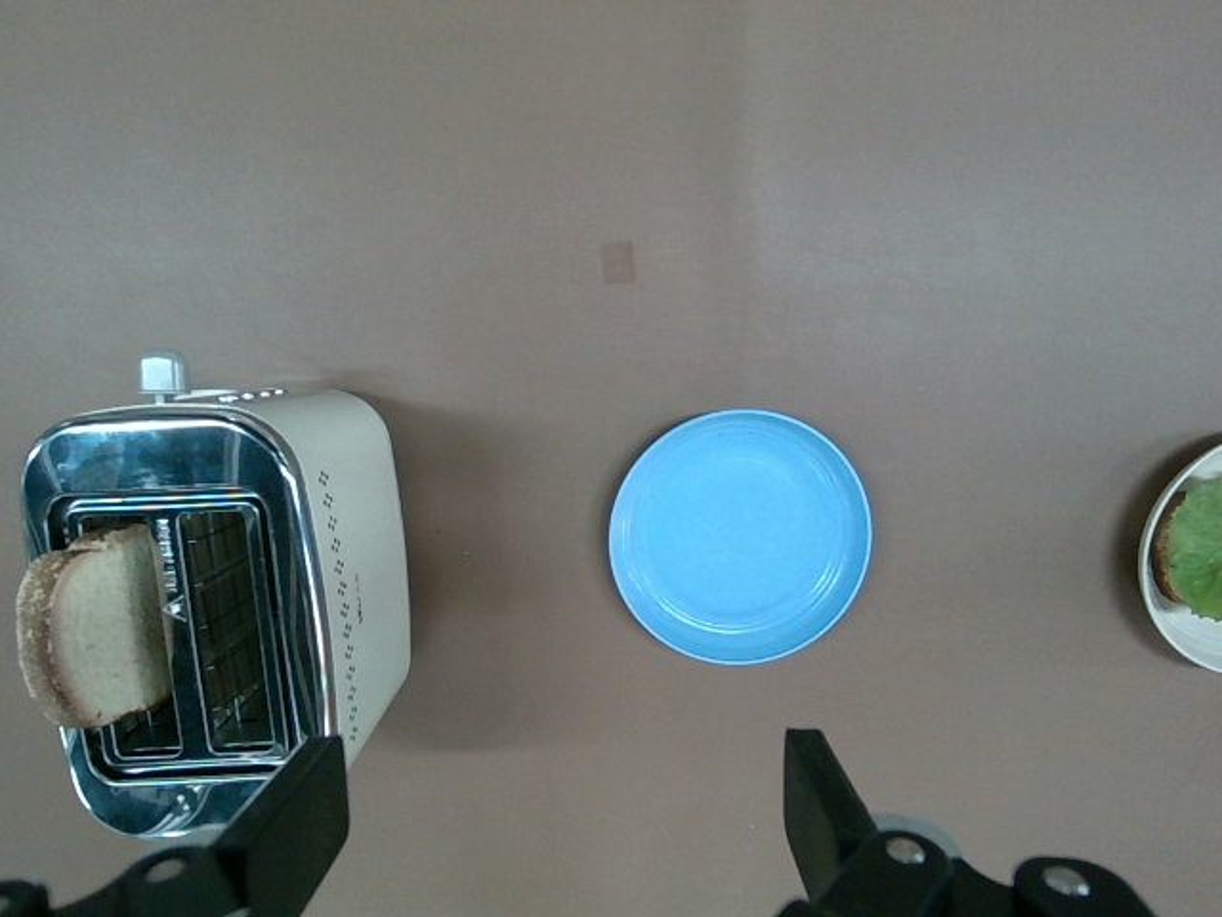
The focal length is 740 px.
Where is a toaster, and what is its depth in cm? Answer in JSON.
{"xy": [264, 491], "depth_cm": 38.6}
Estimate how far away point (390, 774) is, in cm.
61.0
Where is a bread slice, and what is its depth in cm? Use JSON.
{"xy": [90, 631], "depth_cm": 37.2}
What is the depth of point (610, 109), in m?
0.525
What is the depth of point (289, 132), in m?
0.525
